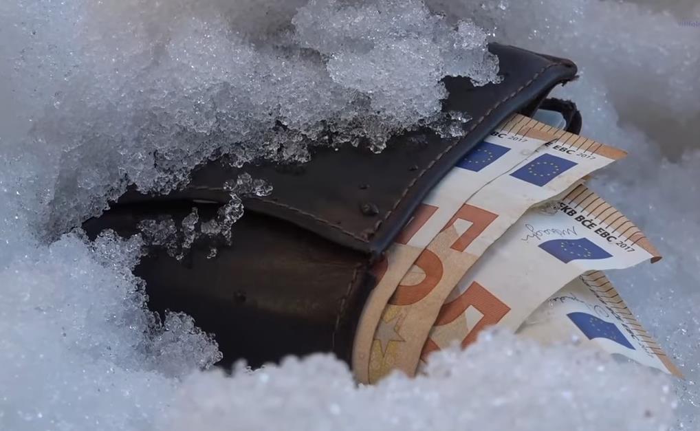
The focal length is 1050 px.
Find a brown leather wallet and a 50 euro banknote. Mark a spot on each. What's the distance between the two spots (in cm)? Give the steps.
Brown leather wallet: at (318, 226), depth ~ 20.0 cm
50 euro banknote: at (440, 213), depth ~ 20.4 cm
Difference across the image ~ 2.4 cm
Depth difference = 20.4 - 20.0 = 0.4 cm
Distance = sqrt(difference across the image**2 + depth difference**2) = sqrt(2.4**2 + 0.4**2) = 2.4 cm
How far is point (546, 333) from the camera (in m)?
0.19
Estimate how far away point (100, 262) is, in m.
0.21
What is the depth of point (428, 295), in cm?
19.6
